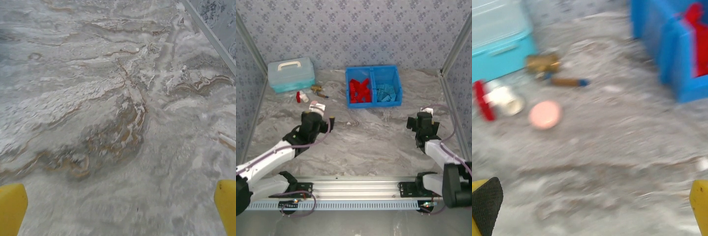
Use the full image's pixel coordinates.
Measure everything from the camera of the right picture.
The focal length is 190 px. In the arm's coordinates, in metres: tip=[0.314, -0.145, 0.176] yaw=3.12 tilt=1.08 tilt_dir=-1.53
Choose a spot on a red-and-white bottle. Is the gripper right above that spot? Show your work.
Red-and-white bottle: pixel (497, 98)
Spot straight below the gripper: (609, 229)
Error right in the picture ~ -0.169 m
Error up in the picture ~ 0.180 m
Picture right, in the arm's axes = (cos(yaw), sin(yaw)) = (cos(3.12), sin(3.12)) = (-1.000, 0.022)
Picture up, in the arm's axes = (-sin(yaw), cos(yaw)) = (-0.022, -1.000)
Move = error right * picture right + error up * picture up = -0.169 * (-1.000, 0.022) + 0.180 * (-0.022, -1.000) = (0.165, -0.184) m
Goal = tip + move = (0.314, -0.145) + (0.165, -0.184) = (0.479, -0.329) m
Distance to move = sqrt(0.165**2 + (-0.184)**2) = 0.247 m
Lined up (within 0.02 m)? 0.247 >= 0.02, so no
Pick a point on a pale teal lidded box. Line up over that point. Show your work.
Pale teal lidded box: pixel (475, 54)
Spot straight below the gripper: (609, 229)
Error right in the picture ~ -0.214 m
Error up in the picture ~ 0.253 m
Picture right, in the arm's axes = (cos(yaw), sin(yaw)) = (cos(3.12), sin(3.12)) = (-1.000, 0.022)
Picture up, in the arm's axes = (-sin(yaw), cos(yaw)) = (-0.022, -1.000)
Move = error right * picture right + error up * picture up = -0.214 * (-1.000, 0.022) + 0.253 * (-0.022, -1.000) = (0.208, -0.258) m
Goal = tip + move = (0.314, -0.145) + (0.208, -0.258) = (0.522, -0.403) m
Distance to move = sqrt(0.208**2 + (-0.258)**2) = 0.331 m
Lined up to begin with (within 0.02 m)? 0.331 >= 0.02, so no
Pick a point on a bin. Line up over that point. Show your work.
Bin: pixel (687, 85)
Spot straight below the gripper: (609, 229)
Error right in the picture ~ 0.108 m
Error up in the picture ~ 0.151 m
Picture right, in the arm's axes = (cos(yaw), sin(yaw)) = (cos(3.12), sin(3.12)) = (-1.000, 0.022)
Picture up, in the arm's axes = (-sin(yaw), cos(yaw)) = (-0.022, -1.000)
Move = error right * picture right + error up * picture up = 0.108 * (-1.000, 0.022) + 0.151 * (-0.022, -1.000) = (-0.111, -0.149) m
Goal = tip + move = (0.314, -0.145) + (-0.111, -0.149) = (0.203, -0.294) m
Distance to move = sqrt((-0.111)**2 + (-0.149)**2) = 0.186 m
Lined up to begin with (within 0.02 m)? 0.186 >= 0.02, so no
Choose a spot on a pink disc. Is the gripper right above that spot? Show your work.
Pink disc: pixel (545, 113)
Spot straight below the gripper: (609, 229)
Error right in the picture ~ -0.090 m
Error up in the picture ~ 0.155 m
Picture right, in the arm's axes = (cos(yaw), sin(yaw)) = (cos(3.12), sin(3.12)) = (-1.000, 0.022)
Picture up, in the arm's axes = (-sin(yaw), cos(yaw)) = (-0.022, -1.000)
Move = error right * picture right + error up * picture up = -0.090 * (-1.000, 0.022) + 0.155 * (-0.022, -1.000) = (0.087, -0.157) m
Goal = tip + move = (0.314, -0.145) + (0.087, -0.157) = (0.401, -0.302) m
Distance to move = sqrt(0.087**2 + (-0.157)**2) = 0.179 m
Lined up (within 0.02 m)? 0.179 >= 0.02, so no
